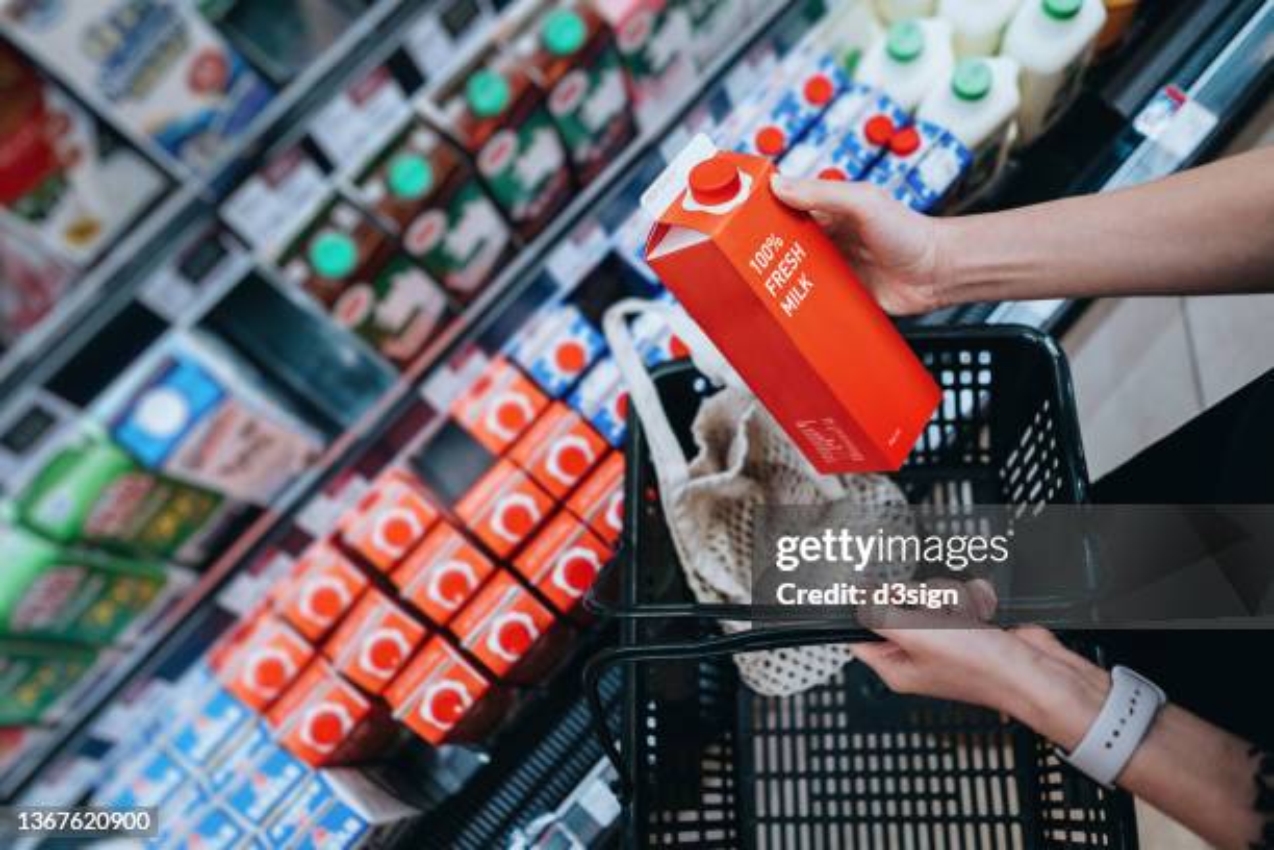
* **the black shopping basket near 944,471 vs the orange product box near 787,311 farther:** black shopping basket
* **depth reading for the cotton mesh eco bag (mm):** 906
* **measured depth of pixel 217,615 (mm):** 1221
* **range to pixel 9,221 (mm):** 1059
* **the cotton mesh eco bag near 742,490 distance from the orange product box near 787,311 (mm):** 183
* **less depth (pixel 1143,155 vs pixel 1181,669):** pixel 1181,669
* **the black shopping basket near 944,471 ↔ pixel 217,615 distance (mm):** 655
